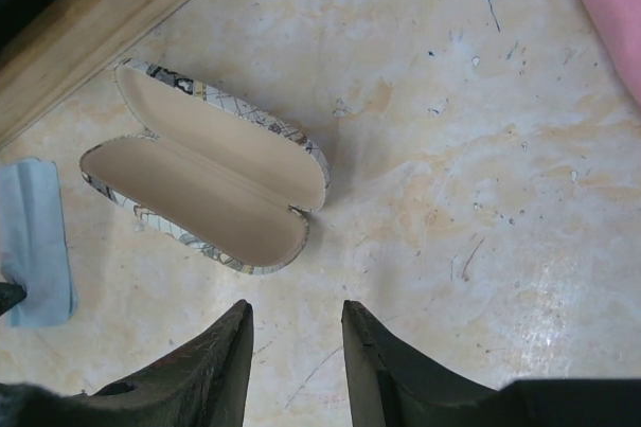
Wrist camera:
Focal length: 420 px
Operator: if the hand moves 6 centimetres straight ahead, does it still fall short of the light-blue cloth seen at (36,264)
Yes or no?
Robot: yes
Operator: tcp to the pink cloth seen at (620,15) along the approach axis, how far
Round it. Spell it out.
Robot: thirteen centimetres
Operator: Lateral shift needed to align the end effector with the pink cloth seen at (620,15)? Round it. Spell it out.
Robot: right fifteen centimetres
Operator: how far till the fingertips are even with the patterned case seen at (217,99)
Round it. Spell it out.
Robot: thirteen centimetres
